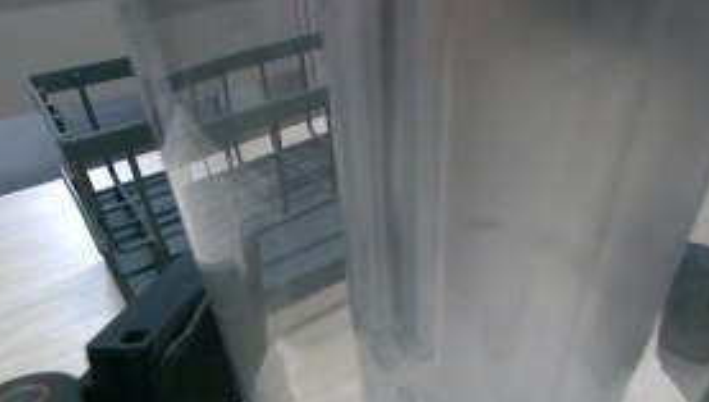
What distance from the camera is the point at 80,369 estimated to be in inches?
9.80

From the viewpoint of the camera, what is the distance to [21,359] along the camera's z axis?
258 millimetres

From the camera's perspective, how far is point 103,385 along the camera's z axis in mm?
67

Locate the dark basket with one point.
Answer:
(208,172)

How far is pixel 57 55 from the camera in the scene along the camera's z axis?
54.83 inches

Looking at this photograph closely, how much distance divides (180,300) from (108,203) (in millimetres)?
241

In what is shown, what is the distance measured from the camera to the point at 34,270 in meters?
0.318

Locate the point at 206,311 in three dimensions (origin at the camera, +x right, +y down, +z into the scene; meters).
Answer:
(-0.020, 0.015, 0.077)

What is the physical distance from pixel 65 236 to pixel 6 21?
3.994ft

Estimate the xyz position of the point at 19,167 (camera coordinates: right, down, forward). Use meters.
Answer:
(-1.060, -0.104, 1.889)

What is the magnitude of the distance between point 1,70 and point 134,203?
1.317 meters

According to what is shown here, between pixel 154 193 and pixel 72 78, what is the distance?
6.4 centimetres

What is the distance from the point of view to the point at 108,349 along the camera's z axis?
0.065 meters

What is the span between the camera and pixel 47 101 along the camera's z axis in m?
0.253

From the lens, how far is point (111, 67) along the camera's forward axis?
0.910ft
